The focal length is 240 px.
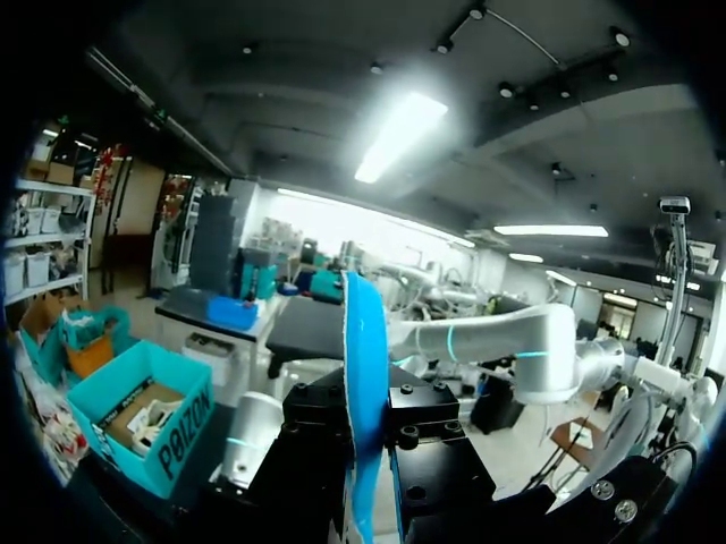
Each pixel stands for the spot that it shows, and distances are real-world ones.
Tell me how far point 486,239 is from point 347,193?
10.642 ft

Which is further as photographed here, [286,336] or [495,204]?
[495,204]

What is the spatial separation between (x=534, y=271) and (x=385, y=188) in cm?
431.5

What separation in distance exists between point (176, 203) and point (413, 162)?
12.843ft

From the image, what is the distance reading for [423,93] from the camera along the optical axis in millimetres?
1270

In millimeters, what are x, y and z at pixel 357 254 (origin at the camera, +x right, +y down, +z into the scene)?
(-70, -142, 1394)

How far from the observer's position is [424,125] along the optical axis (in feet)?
4.994

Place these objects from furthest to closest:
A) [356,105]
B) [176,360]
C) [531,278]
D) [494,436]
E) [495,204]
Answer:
1. [531,278]
2. [495,204]
3. [356,105]
4. [494,436]
5. [176,360]

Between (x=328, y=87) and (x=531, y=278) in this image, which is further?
(x=531, y=278)

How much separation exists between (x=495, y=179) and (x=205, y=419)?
3976 millimetres

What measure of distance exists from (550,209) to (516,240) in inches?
72.36

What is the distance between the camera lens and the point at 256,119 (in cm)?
282.4

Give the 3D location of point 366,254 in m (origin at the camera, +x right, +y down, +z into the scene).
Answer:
(-0.017, -0.139, 1.369)

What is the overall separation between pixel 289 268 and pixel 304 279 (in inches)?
40.79

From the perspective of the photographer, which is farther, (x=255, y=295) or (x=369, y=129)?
(x=369, y=129)

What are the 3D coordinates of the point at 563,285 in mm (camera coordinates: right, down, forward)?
(4970, 160, 4706)

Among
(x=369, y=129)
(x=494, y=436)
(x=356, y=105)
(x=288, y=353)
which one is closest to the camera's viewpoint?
(x=288, y=353)

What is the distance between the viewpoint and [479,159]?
92.32 inches

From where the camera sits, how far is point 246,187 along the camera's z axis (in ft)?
14.564

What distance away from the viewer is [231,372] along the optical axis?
134.6cm

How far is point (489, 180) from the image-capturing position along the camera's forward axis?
10.401 ft

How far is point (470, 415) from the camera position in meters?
1.838

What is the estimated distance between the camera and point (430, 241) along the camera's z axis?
5.297 meters
